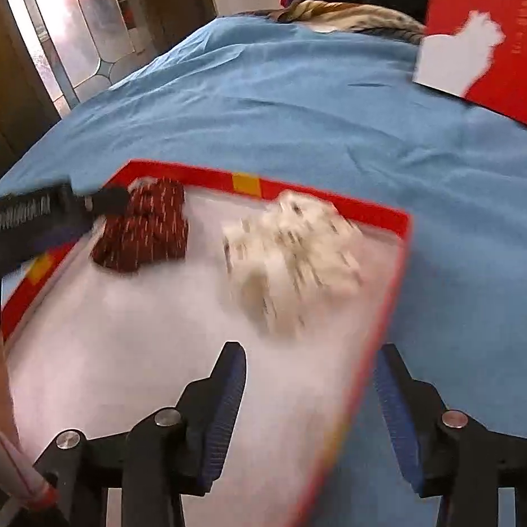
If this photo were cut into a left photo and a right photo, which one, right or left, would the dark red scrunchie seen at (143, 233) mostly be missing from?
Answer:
Right
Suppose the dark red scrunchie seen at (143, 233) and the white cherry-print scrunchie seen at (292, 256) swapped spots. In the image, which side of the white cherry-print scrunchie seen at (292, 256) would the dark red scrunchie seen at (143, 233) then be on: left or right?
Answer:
Right
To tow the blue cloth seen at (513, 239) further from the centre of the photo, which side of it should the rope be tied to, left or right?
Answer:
Right
